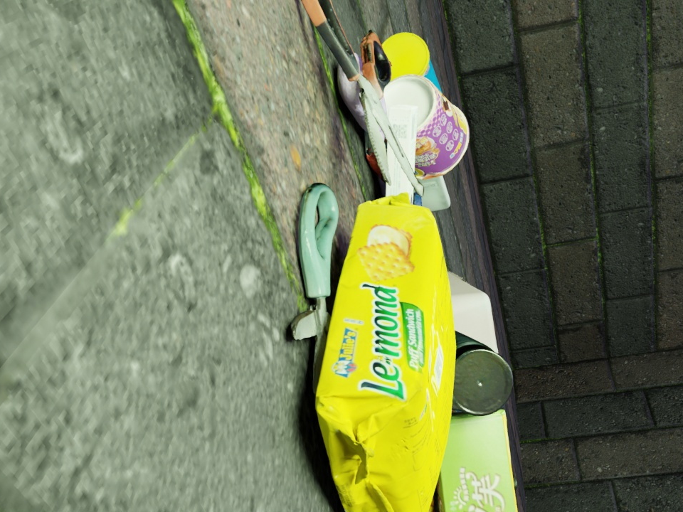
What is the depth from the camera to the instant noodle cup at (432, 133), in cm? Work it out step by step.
Opposite edges: (404, 75), (446, 173)
Real span across the view: about 13.4 cm
Span in pixels = sqrt((446 - 404)^2 + (173 - 75)^2) = 107 px
Focal length: about 650 px
Distance = focal length * real span / span in pixels = 650 * 13.4 / 107 = 81.4 cm
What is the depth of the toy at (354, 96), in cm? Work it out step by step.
Opposite edges: (354, 56), (386, 111)
Real span across the view: about 6.3 cm
Span in pixels = sqrt((386 - 354)^2 + (111 - 56)^2) = 64 px
Distance = focal length * real span / span in pixels = 650 * 6.3 / 64 = 64.0 cm
